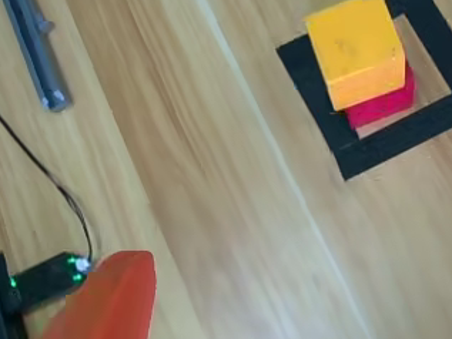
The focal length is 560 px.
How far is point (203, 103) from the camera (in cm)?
37.1
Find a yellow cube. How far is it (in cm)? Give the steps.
Position in the image: (358, 49)
Edges: (341, 2), (375, 97)
Span in pixels = sqrt((375 - 341)**2 + (97 - 2)**2) = 101 px
True span ~ 5.1 cm
Depth = focal length * true span / span in pixels = 560 * 5.1 / 101 = 28.3 cm
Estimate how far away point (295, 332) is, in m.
0.34
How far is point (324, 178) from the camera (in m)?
0.35
